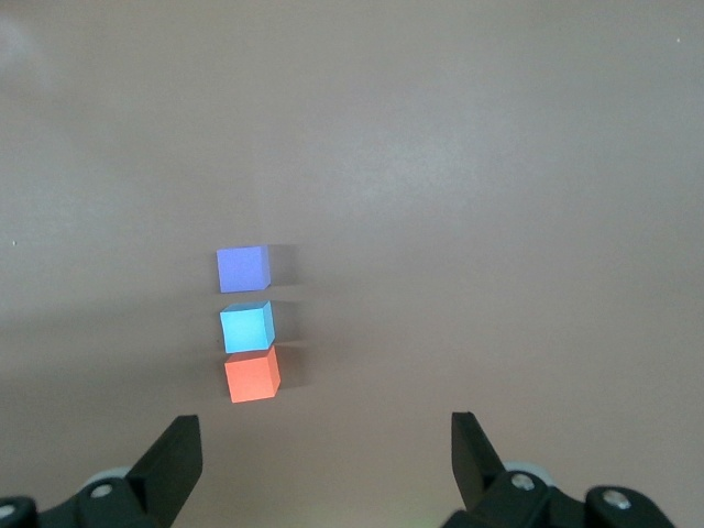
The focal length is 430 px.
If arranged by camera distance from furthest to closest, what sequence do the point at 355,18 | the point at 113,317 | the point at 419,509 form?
the point at 419,509, the point at 113,317, the point at 355,18

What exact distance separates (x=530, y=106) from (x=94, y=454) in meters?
0.876

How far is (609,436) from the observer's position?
0.693 m

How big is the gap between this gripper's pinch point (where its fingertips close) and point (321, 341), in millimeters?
509

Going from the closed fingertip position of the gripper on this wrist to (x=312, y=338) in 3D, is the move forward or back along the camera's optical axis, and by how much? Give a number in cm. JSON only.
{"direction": "forward", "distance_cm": 50.3}

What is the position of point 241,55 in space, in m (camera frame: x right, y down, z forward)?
(-0.164, -0.304, 0.611)

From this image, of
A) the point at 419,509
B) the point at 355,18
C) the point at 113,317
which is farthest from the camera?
the point at 419,509

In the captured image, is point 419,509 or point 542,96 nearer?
point 542,96

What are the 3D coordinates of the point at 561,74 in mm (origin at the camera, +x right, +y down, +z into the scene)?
(304, -281, 620)

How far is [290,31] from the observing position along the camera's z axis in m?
0.608

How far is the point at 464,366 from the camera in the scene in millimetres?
675

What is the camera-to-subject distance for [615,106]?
2.055 feet

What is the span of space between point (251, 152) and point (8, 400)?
0.555 m

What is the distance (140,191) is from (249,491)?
509mm

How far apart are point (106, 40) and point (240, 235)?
0.337 meters

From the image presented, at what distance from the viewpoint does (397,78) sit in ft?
2.027

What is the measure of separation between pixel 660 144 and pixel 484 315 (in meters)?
0.367

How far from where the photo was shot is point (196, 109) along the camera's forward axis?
620 millimetres

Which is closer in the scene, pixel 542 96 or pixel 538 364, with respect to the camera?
pixel 542 96

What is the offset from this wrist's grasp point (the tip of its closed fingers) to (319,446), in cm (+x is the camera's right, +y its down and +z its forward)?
(-4.6, 23.3, 52.6)

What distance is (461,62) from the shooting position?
61.6 cm

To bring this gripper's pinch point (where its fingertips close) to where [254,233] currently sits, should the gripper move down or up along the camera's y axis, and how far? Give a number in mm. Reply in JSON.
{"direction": "up", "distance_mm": 108}

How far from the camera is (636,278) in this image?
0.660 meters

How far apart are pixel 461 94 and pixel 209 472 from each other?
714 millimetres

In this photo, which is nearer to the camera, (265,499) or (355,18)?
(355,18)

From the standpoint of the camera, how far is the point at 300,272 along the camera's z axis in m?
0.653

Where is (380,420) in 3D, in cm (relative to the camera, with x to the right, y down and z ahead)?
(4.1, 25.0, 68.5)
